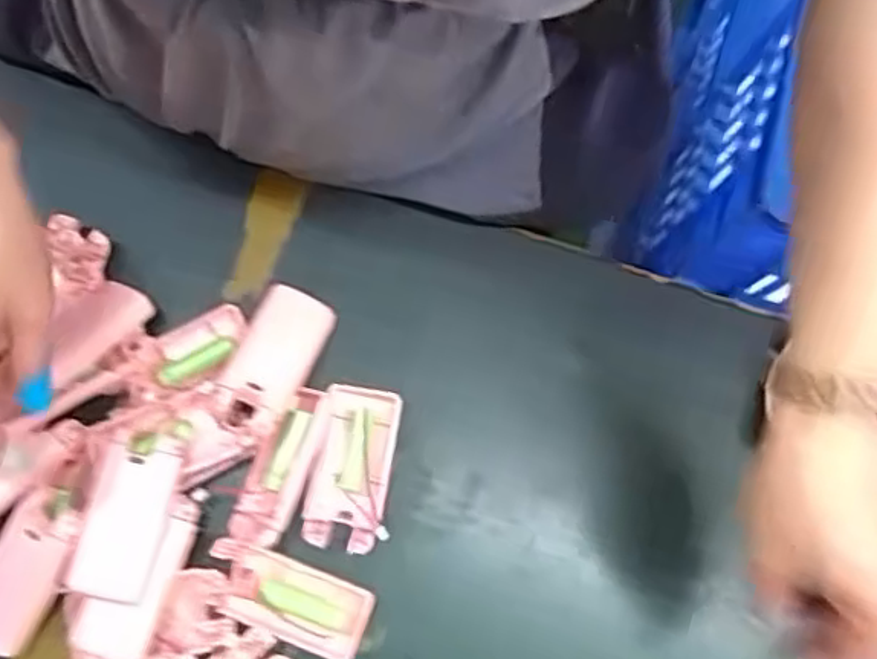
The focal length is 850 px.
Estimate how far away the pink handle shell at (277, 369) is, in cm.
50.7
